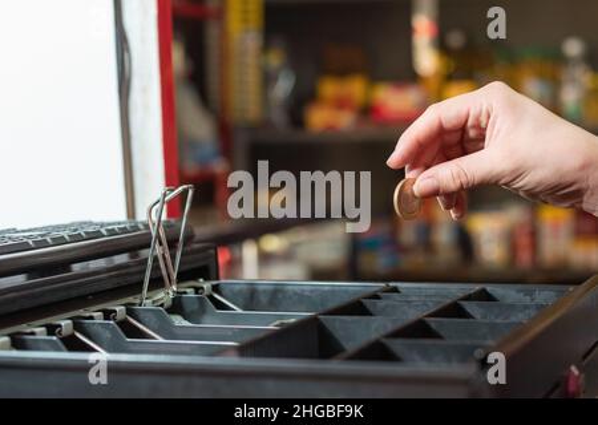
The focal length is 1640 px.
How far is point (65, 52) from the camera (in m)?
1.210
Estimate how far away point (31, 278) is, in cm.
92.2
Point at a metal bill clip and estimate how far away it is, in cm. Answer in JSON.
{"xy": [162, 241], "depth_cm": 98.2}
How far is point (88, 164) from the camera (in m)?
1.211
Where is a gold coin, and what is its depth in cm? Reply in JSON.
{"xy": [407, 199], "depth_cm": 97.6}
